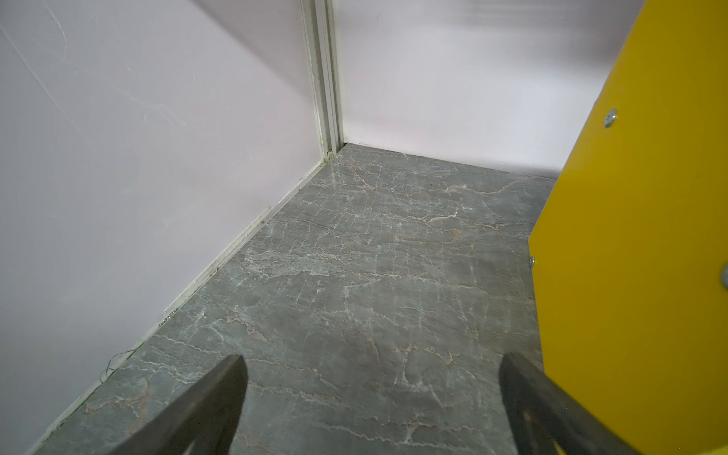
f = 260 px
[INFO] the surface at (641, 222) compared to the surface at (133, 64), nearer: the surface at (641, 222)
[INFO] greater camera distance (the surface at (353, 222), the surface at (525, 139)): the surface at (525, 139)
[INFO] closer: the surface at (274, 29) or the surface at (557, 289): the surface at (557, 289)
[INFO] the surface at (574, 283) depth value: 6.9 inches
